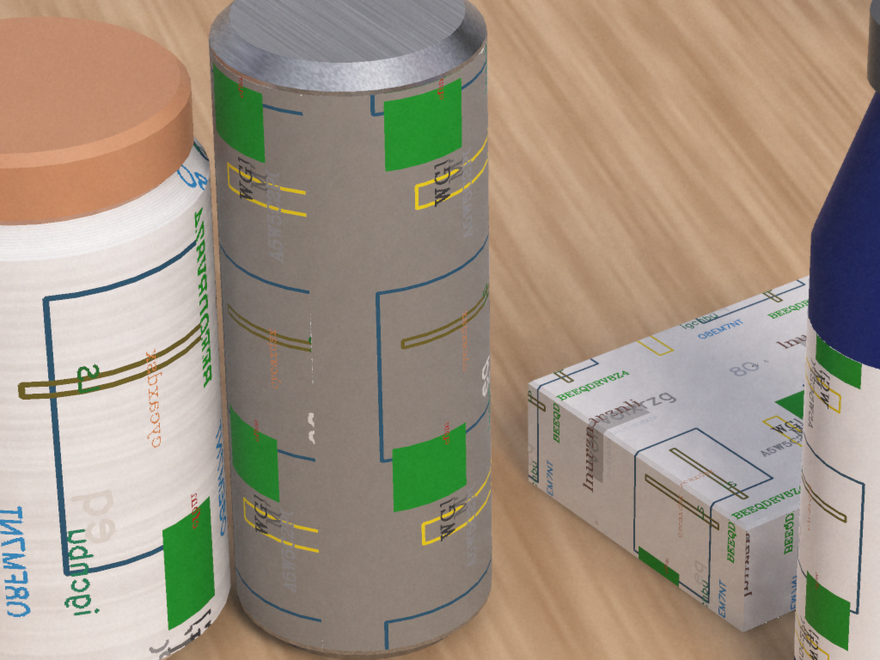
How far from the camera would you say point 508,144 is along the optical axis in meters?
0.953

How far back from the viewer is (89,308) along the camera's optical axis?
697 mm

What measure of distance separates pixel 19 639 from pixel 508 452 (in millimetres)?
137

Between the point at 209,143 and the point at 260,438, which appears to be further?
the point at 209,143

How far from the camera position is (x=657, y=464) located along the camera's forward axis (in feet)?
2.515

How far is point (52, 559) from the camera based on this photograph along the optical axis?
28.43 inches

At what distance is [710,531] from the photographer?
0.756 meters

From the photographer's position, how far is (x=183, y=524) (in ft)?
2.409

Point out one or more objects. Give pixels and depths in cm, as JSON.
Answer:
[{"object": "can", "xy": [356, 316], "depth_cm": 70.8}]

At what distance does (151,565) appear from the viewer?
732 millimetres

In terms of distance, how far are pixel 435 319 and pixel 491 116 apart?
0.848 ft

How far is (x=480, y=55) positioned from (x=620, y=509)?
0.408ft

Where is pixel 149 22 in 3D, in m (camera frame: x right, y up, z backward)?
(-0.080, 0.085, -1.020)

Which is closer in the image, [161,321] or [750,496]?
[161,321]

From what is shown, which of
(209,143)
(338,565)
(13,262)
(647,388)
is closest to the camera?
(13,262)

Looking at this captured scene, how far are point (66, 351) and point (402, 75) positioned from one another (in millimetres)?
83

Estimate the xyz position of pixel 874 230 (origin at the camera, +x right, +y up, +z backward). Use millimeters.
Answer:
(78, 18, -663)

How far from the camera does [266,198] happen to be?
701mm
